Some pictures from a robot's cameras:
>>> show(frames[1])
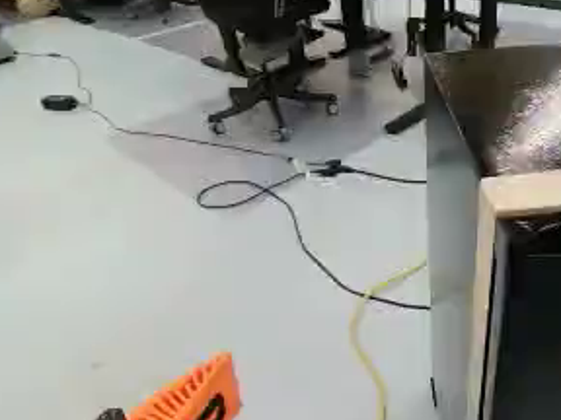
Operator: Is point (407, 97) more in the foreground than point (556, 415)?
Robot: no
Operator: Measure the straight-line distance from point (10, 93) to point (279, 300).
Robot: Just about 2.90 meters.
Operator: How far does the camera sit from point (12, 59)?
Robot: Around 4.51 meters.
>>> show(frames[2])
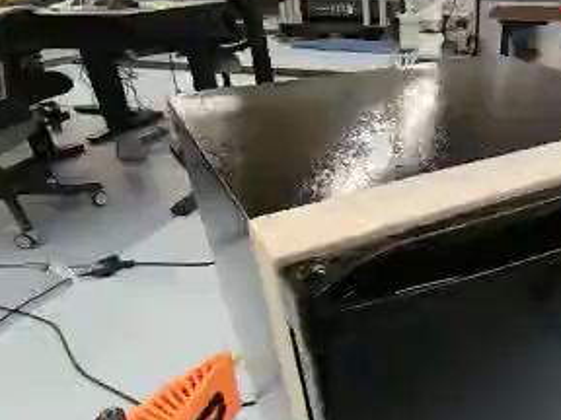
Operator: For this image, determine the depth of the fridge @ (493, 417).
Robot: I'd estimate 0.31 meters.
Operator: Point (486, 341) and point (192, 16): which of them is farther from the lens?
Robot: Point (192, 16).
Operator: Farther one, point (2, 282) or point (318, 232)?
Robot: Point (2, 282) lies farther out.
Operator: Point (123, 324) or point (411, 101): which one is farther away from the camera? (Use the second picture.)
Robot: Point (123, 324), it's more distant.
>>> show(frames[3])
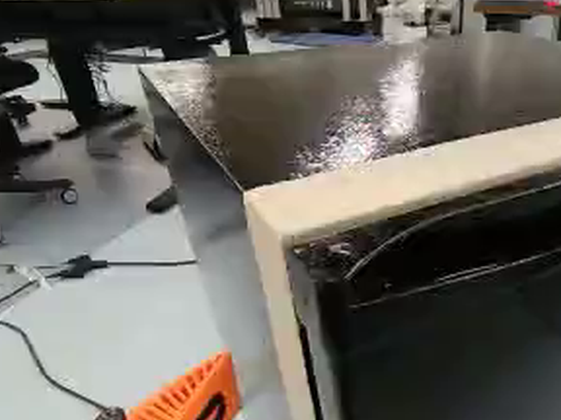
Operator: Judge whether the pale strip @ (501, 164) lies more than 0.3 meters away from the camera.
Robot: no
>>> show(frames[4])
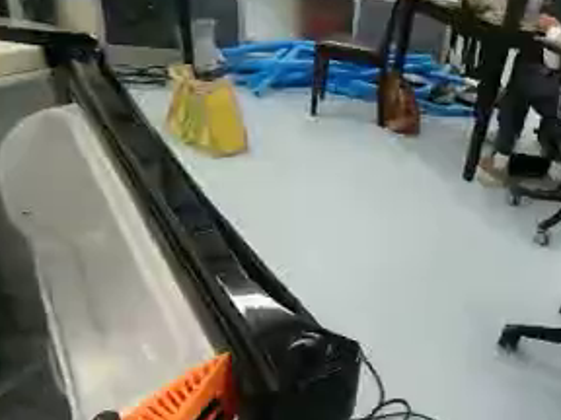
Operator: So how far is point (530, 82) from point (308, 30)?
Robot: I'd say 2.23 meters.
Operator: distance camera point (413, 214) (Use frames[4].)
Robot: Approximately 2.05 meters.
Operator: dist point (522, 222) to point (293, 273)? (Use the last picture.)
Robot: I'd say 1.17 meters.
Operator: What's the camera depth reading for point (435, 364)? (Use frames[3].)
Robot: Depth: 0.20 meters.
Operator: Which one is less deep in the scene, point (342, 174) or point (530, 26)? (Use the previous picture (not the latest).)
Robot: The closer one is point (342, 174).
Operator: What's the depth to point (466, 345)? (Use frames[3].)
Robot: Approximately 0.20 meters.
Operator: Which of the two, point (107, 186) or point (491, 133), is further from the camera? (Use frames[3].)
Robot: Point (107, 186), by depth.
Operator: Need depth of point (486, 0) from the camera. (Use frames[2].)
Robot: Maybe 3.14 meters.
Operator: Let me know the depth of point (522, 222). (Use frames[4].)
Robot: Close to 2.03 meters.
